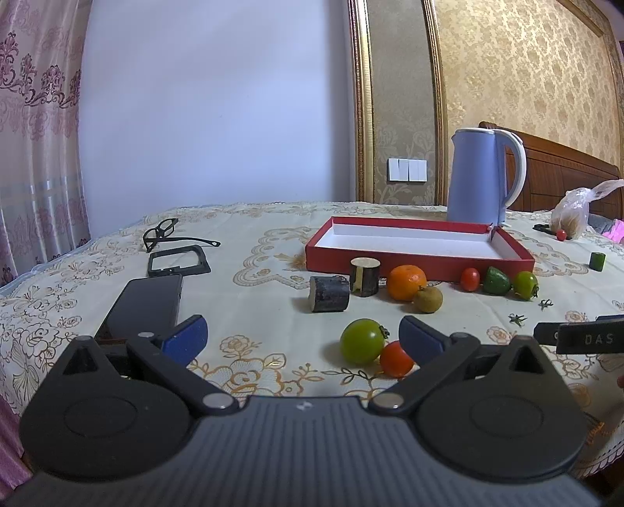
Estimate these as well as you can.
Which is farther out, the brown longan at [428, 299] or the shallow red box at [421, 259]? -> shallow red box
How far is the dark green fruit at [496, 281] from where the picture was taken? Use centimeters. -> 28.2
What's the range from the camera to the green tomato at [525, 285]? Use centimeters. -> 26.0
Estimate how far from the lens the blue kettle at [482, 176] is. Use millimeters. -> 534
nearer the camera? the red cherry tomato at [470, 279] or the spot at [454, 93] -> red cherry tomato at [470, 279]
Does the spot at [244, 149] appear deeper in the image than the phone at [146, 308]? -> Yes
